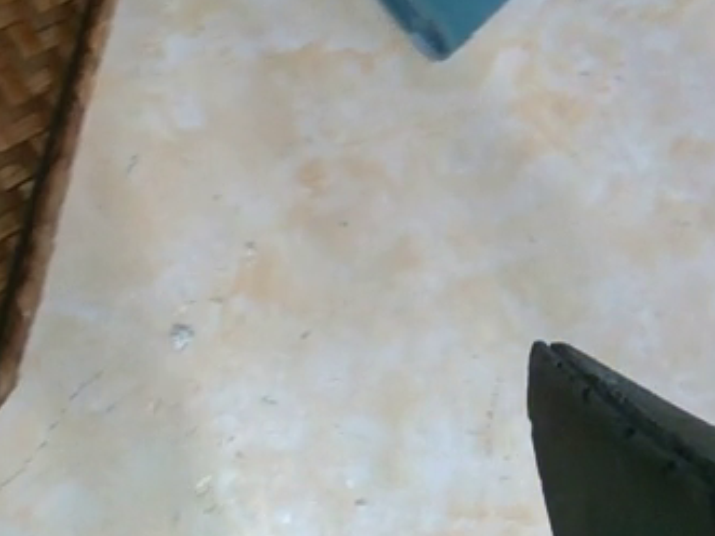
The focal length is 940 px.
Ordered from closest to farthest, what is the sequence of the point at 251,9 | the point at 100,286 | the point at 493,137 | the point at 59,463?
the point at 59,463 < the point at 100,286 < the point at 251,9 < the point at 493,137

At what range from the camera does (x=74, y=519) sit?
294 millimetres

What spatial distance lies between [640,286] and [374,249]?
5.30 inches

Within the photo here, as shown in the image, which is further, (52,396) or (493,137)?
(493,137)

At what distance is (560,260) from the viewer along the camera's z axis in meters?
0.415

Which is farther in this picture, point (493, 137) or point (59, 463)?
point (493, 137)

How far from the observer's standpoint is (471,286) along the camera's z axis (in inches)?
15.34

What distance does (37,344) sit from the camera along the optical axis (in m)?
0.301

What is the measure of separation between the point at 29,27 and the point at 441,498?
0.758 ft

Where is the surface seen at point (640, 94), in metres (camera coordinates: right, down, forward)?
(0.134, -0.084, 0.463)

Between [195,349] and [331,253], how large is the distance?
0.068 m

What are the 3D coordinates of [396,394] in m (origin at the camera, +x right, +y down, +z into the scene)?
(0.014, 0.048, 0.361)

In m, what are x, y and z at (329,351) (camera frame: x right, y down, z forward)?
(-0.012, 0.031, 0.352)

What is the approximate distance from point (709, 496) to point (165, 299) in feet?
0.830

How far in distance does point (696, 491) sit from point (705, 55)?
17.27 inches

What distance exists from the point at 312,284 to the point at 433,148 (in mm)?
86

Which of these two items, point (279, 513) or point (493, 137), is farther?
point (493, 137)

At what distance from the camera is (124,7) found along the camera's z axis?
346 mm

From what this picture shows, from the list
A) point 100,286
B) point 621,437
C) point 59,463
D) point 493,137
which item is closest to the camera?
point 621,437

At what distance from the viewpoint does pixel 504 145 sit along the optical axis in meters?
0.415

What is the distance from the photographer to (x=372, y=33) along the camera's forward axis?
1.301 feet

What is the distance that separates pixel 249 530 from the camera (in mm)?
321

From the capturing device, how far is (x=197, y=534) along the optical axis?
1.025ft
